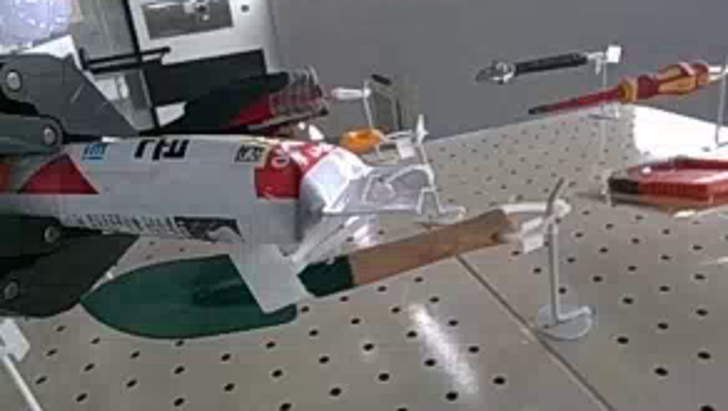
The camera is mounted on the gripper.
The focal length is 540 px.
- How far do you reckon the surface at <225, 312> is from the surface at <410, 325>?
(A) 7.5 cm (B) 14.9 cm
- (B) 14.9 cm
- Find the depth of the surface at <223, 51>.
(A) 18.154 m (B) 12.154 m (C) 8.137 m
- (C) 8.137 m
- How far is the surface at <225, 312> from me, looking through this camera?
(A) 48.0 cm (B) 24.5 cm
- (B) 24.5 cm
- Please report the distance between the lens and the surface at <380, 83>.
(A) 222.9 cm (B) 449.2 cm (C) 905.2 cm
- (B) 449.2 cm
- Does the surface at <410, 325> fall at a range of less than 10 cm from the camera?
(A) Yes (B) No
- (B) No
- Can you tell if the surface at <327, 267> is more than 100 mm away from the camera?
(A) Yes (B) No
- (A) Yes
